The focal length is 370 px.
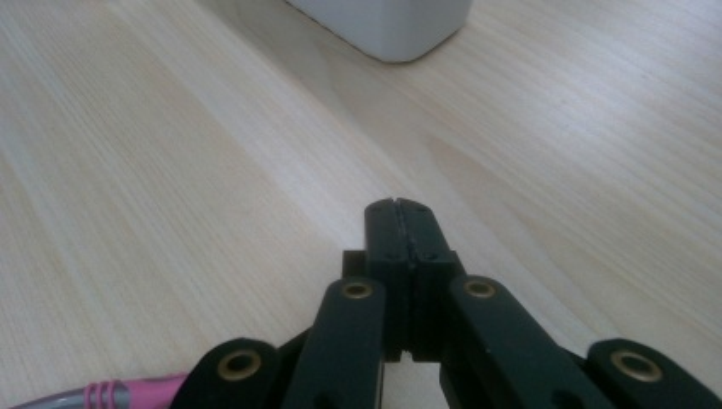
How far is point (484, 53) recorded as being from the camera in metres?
0.196

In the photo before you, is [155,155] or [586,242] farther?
[155,155]

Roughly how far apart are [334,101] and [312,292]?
0.094 m

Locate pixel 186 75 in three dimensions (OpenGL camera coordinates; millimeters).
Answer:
(-90, 66, -190)

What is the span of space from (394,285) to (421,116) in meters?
0.117

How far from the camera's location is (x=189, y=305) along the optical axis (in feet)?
0.442

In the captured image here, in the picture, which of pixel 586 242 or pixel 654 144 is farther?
pixel 654 144

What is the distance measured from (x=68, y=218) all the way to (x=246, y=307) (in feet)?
0.285

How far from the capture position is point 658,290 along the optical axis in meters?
0.134

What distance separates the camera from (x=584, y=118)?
0.174 metres

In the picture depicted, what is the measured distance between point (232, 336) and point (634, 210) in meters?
0.165

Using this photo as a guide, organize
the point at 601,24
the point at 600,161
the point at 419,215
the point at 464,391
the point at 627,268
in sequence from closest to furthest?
1. the point at 464,391
2. the point at 419,215
3. the point at 627,268
4. the point at 600,161
5. the point at 601,24

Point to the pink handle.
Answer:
[94, 397]

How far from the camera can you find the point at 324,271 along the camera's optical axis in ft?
0.460

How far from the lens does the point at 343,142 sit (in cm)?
16.9

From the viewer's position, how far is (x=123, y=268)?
142 millimetres

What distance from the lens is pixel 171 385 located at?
11.8 centimetres

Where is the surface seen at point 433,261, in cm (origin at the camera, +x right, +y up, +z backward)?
(1.5, -1.2, -7.6)
